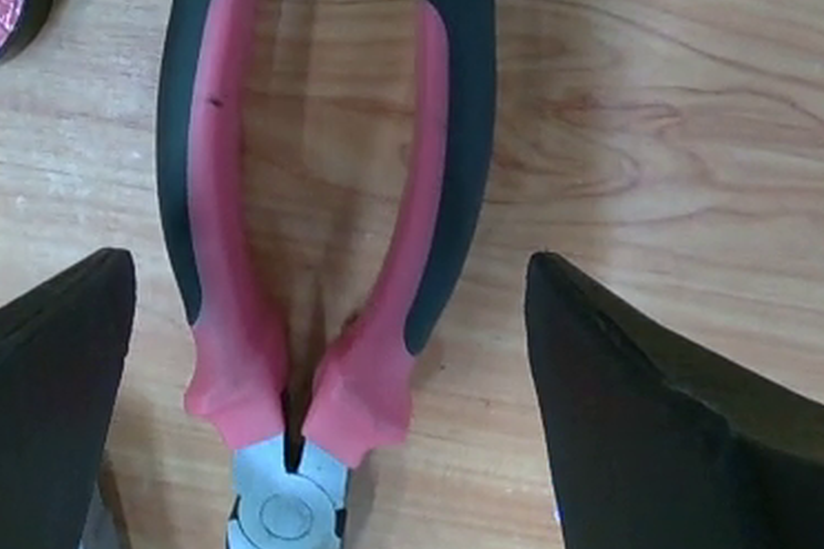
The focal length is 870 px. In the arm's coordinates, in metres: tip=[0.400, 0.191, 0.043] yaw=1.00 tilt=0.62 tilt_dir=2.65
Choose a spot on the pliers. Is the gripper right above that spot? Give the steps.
Pliers: at (289, 477)
Where the gripper would land: (338, 226)
Offset right in the picture ≈ -0.009 m
Offset up in the picture ≈ -0.049 m
Picture right, in the arm's axes = (cos(yaw), sin(yaw)) = (cos(1.00), sin(1.00)) = (0.540, 0.841)
Picture up, in the arm's axes = (-sin(yaw), cos(yaw)) = (-0.841, 0.540)
Move = offset right * picture right + offset up * picture up = -0.009 * (0.540, 0.841) + (-0.049) * (-0.841, 0.540) = (0.036, -0.034) m
New position = tip + move = (0.400, 0.191) + (0.036, -0.034) = (0.436, 0.157) m
Length of the move = sqrt(0.036^2 + (-0.034)^2) = 0.050 m
Lined up (within 0.02 m)? 0.050 >= 0.02, so no
